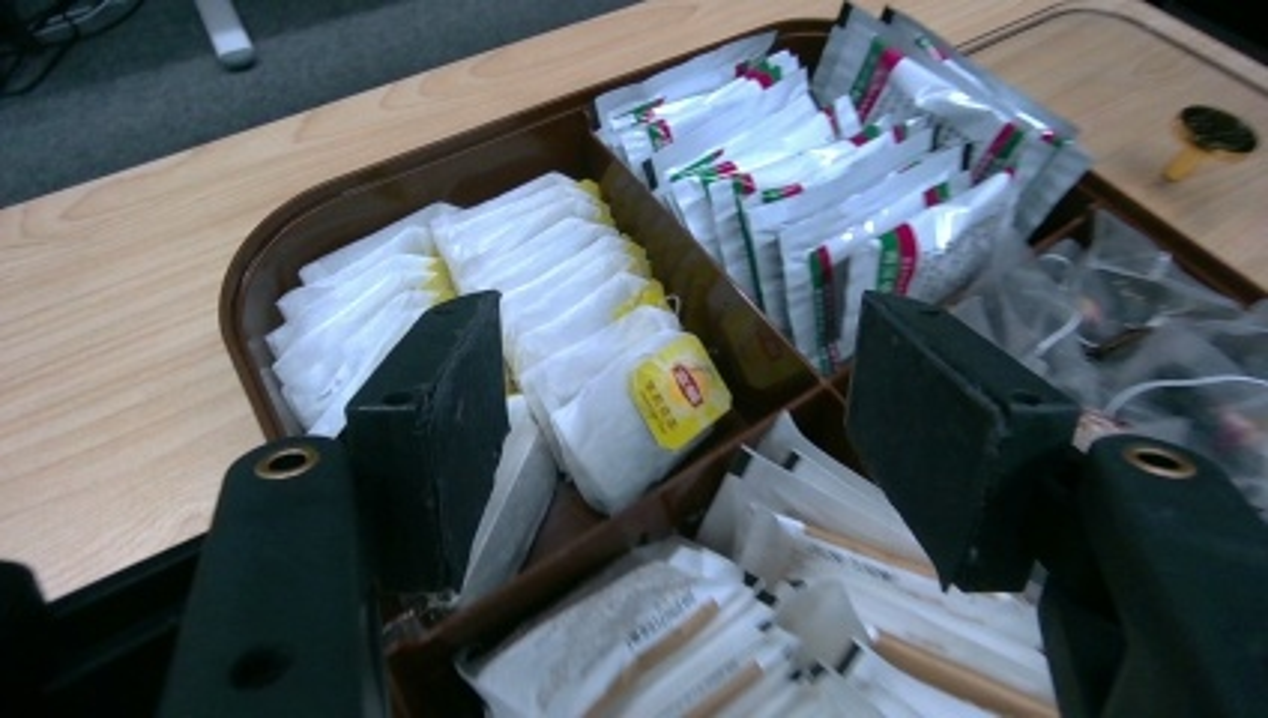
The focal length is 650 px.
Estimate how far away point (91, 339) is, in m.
0.227
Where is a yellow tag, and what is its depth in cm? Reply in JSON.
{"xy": [680, 396], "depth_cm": 19.8}
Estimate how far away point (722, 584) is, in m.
0.152
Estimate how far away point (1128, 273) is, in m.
0.190
